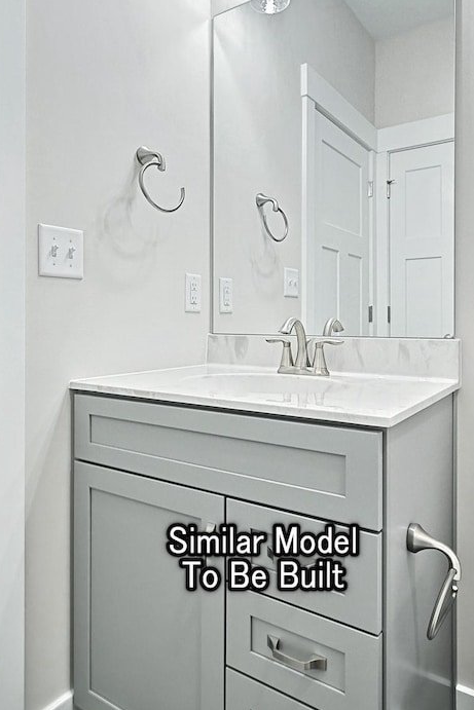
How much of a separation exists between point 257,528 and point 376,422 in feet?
1.02

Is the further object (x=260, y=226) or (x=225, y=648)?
(x=260, y=226)

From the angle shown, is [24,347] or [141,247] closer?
[24,347]

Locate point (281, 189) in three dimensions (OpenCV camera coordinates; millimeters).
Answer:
(133, -499, 1682)

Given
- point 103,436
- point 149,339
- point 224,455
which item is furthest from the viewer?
point 149,339

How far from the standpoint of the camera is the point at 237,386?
1557 millimetres

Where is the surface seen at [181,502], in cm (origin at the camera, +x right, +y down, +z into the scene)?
(-11, 29, 116)

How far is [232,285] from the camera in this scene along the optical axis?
1.77 metres

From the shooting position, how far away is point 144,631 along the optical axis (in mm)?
1242

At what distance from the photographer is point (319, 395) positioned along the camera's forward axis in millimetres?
1266

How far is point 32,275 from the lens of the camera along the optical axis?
1.24m

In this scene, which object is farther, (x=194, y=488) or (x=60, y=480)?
(x=60, y=480)

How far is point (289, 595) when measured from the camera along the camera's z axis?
3.32 feet

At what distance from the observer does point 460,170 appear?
133 centimetres

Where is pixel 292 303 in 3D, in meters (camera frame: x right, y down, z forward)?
(0.16, -0.15, 1.67)

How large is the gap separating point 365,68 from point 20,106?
2.93 ft

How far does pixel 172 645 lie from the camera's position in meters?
1.20

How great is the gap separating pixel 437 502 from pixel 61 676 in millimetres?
937

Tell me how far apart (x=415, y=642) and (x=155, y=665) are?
1.72 ft

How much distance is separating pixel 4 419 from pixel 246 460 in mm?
509

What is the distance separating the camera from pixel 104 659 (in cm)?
132

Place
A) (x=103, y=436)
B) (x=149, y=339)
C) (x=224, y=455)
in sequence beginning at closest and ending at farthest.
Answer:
(x=224, y=455), (x=103, y=436), (x=149, y=339)

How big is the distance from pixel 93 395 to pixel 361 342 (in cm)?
70
